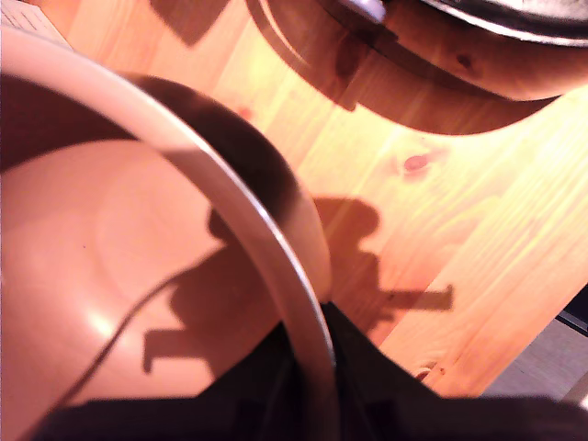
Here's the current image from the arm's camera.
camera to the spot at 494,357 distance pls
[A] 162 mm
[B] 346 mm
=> [B]
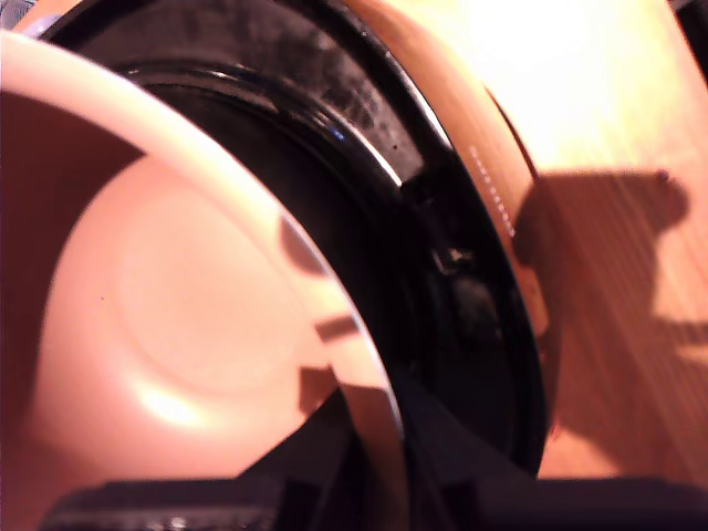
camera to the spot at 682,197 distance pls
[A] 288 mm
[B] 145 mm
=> [A]
